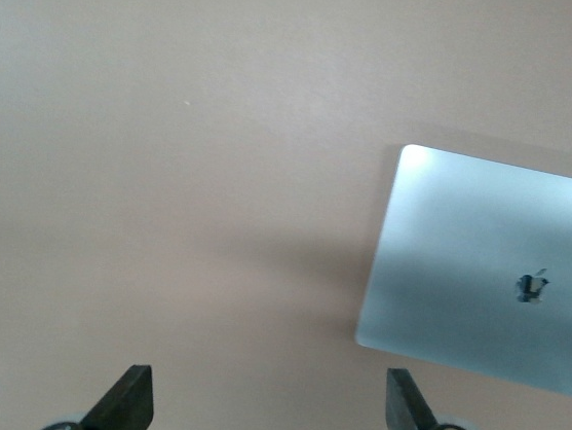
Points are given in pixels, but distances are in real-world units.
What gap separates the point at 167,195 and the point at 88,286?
14.2 cm

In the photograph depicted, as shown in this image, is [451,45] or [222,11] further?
[222,11]

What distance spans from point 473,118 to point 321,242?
0.19 meters

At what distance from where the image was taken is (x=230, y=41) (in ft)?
1.30

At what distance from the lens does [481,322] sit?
0.39m

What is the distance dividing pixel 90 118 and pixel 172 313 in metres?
0.23

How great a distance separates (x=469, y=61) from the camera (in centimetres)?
36.8

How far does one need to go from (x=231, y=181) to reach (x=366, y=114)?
150 millimetres

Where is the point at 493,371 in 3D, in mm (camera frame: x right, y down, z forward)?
(212, 160, 394)

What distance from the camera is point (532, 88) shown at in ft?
1.19

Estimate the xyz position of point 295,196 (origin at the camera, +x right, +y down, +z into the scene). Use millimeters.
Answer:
(9, -18, 406)

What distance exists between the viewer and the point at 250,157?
408 mm

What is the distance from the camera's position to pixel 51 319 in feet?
1.51

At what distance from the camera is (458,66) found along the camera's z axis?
1.214ft

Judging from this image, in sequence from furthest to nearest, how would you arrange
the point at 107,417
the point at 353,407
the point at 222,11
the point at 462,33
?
the point at 353,407 > the point at 222,11 > the point at 462,33 > the point at 107,417

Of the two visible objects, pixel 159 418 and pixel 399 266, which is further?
pixel 159 418

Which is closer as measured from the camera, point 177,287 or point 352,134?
point 352,134

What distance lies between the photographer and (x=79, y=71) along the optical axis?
16.55 inches

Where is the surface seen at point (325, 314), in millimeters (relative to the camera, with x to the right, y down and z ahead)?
(41, 105, 417)

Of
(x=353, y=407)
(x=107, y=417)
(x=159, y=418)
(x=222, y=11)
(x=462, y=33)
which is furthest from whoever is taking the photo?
(x=159, y=418)

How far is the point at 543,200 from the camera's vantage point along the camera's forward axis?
0.37 meters

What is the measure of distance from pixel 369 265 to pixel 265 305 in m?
0.12

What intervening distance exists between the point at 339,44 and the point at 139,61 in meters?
0.20
